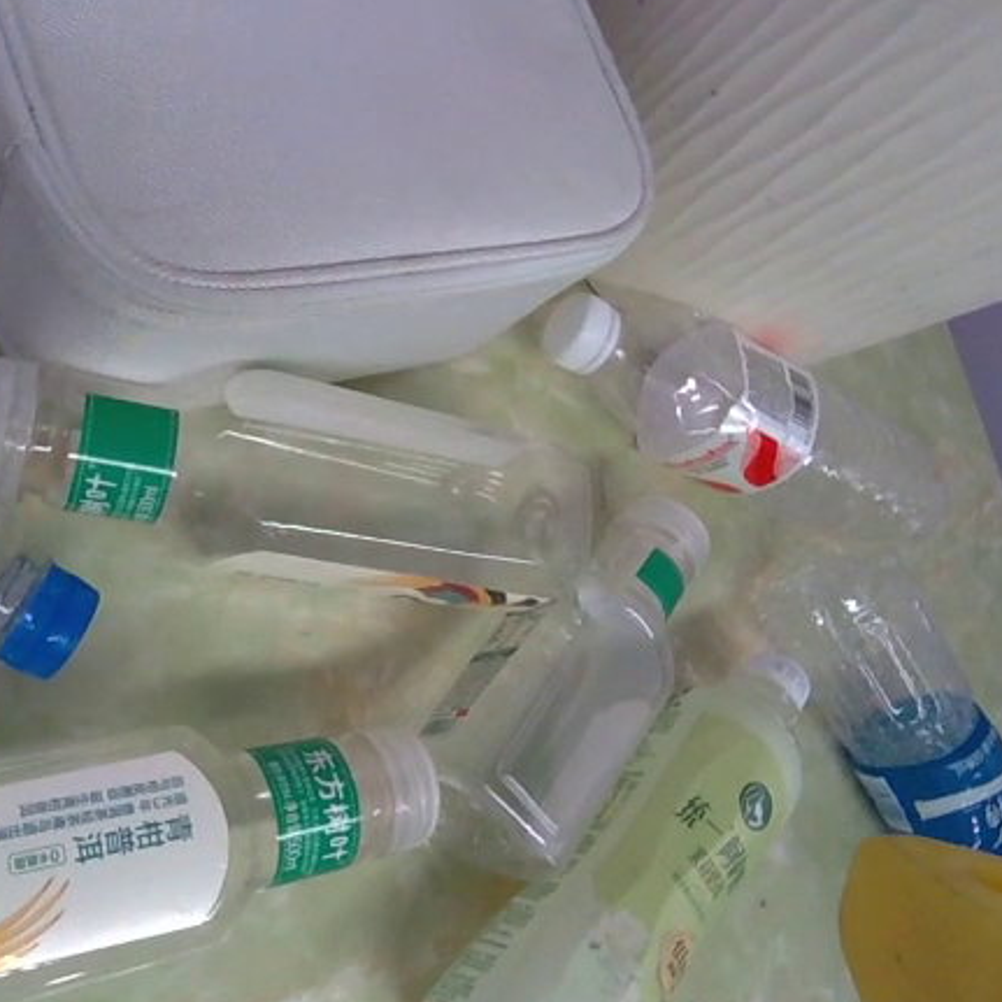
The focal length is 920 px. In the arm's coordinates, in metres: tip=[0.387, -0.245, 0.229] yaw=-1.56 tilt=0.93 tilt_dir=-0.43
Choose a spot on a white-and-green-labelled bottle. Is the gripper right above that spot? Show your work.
White-and-green-labelled bottle: pixel (54, 865)
Where the gripper would land: (80, 819)
Offset right in the picture ~ -0.005 m
Offset up in the picture ~ -0.011 m
Picture right, in the arm's axes = (cos(yaw), sin(yaw)) = (cos(-1.56), sin(-1.56)) = (0.011, -1.000)
Picture up, in the arm's axes = (-sin(yaw), cos(yaw)) = (1.000, 0.011)
Move = offset right * picture right + offset up * picture up = -0.005 * (0.011, -1.000) + (-0.011) * (1.000, 0.011) = (-0.011, 0.005) m
Target = tip + move = (0.387, -0.245) + (-0.011, 0.005) = (0.376, -0.240) m
Distance to move = sqrt((-0.011)**2 + 0.005**2) = 0.012 m
Lined up (within 0.02 m)? 0.012 < 0.02, so yes
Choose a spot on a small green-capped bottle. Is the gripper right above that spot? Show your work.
Small green-capped bottle: pixel (587, 705)
Where the gripper would land: (80, 819)
Offset right in the picture ~ 0.171 m
Offset up in the picture ~ 0.041 m
Picture right, in the arm's axes = (cos(yaw), sin(yaw)) = (cos(-1.56), sin(-1.56)) = (0.011, -1.000)
Picture up, in the arm's axes = (-sin(yaw), cos(yaw)) = (1.000, 0.011)
Move = offset right * picture right + offset up * picture up = 0.171 * (0.011, -1.000) + 0.041 * (1.000, 0.011) = (0.043, -0.171) m
Target = tip + move = (0.387, -0.245) + (0.043, -0.171) = (0.430, -0.416) m
Distance to move = sqrt(0.043**2 + (-0.171)**2) = 0.176 m
Lined up (within 0.02 m)? 0.176 >= 0.02, so no
